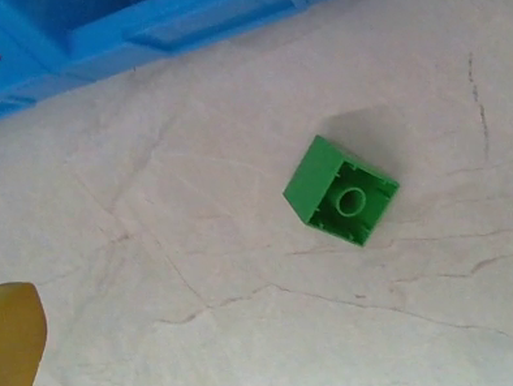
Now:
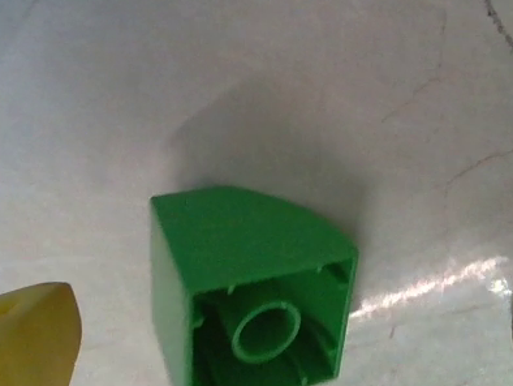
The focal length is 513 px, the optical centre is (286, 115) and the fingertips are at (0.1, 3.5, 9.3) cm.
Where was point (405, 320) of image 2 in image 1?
[400, 237]
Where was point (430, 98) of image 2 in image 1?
[449, 138]
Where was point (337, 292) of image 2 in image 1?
[383, 200]
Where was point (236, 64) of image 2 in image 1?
[375, 97]
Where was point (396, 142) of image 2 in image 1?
[427, 152]
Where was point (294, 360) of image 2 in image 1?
[350, 227]
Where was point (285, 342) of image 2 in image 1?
[354, 212]
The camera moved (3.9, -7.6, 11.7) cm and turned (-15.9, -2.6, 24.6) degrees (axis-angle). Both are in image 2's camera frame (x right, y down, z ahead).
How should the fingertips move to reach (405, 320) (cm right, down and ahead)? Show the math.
Same point in image 1: (400, 237)
Lens distortion: small
Without the rotation = (400, 237) rotated by (15.9, 2.6, -24.6) degrees = (433, 34)
Disparity in y = 34 - 320 = -286 px
Pixels from centre = 34 - 115 = -81 px
Depth = (focal length · move down - pixels from centre · move ahead) / disparity = (513 · (-7.6) - (-81) · 11.7) / (-286) = (-3898.8 - (-947.7)) / (-286) = -2951.1 / (-286) = 10.3 cm
Right of the camera = (x - centre x) · depth / focal length = (405 - 286) · 10.3 / 513 = 2.4 cm
Down from the camera = (y - centre y) · depth / focal length = (320 - 115) · 10.3 / 513 = 4.1 cm
Offset = (right, down, depth) - fingertips = (2.4, 4.1, 10.3) - (0.1, 3.5, 9.3) = (2.3, 0.6, 1.0) cm
Would closing now pinch that exact spot? maybe
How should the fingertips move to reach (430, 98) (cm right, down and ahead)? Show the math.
Same point in image 1: (449, 138)
Lens distortion: small
Without the rotation = (449, 138) rotated by (15.9, 2.6, -24.6) degrees = (446, -84)
Disparity in y = -84 - 98 = -182 px
Pixels from centre = -84 - 115 = -199 px
Depth = (focal length · move down - pixels from centre · move ahead) / disparity = (513 · (-7.6) - (-199) · 11.7) / (-182) = (-3898.8 - (-2328.3)) / (-182) = -1570.5 / (-182) = 8.6 cm
Right of the camera = (x - centre x) · depth / focal length = (430 - 286) · 8.6 / 513 = 2.4 cm
Down from the camera = (y - centre y) · depth / focal length = (98 - 115) · 8.6 / 513 = -0.3 cm
Offset = (right, down, depth) - fingertips = (2.4, -0.3, 8.6) - (0.1, 3.5, 9.3) = (2.3, -3.8, -0.7) cm
Would closing now pinch that exact spot? no
